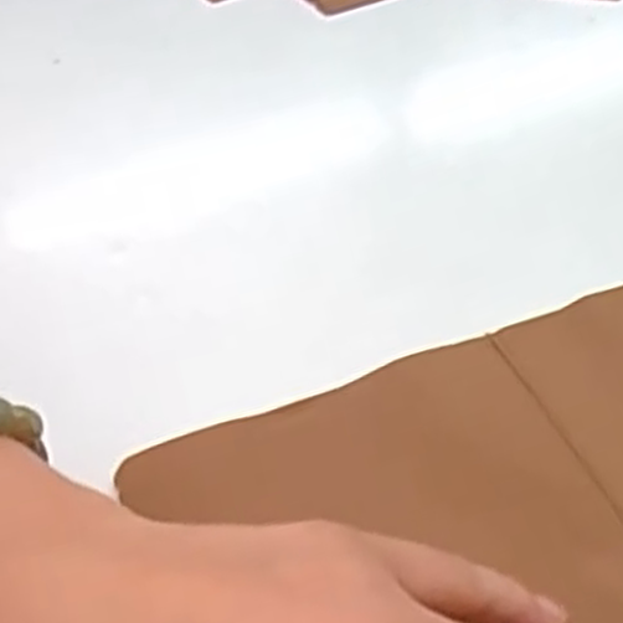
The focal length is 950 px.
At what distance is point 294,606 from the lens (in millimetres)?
200

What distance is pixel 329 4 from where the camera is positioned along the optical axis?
0.45m

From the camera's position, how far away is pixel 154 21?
432mm

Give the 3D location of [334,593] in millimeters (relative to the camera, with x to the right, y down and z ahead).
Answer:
(5, 60, 203)

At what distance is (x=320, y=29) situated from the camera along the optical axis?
443mm

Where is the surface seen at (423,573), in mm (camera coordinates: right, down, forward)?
(27, 62, 228)

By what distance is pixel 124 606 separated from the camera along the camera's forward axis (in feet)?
0.66

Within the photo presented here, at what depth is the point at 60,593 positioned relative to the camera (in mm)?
203

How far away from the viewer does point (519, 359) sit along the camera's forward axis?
0.33 m

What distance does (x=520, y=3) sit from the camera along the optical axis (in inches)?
18.02

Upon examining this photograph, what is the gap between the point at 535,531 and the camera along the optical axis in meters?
0.27

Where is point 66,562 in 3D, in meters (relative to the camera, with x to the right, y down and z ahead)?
(-0.053, 0.054, 0.207)
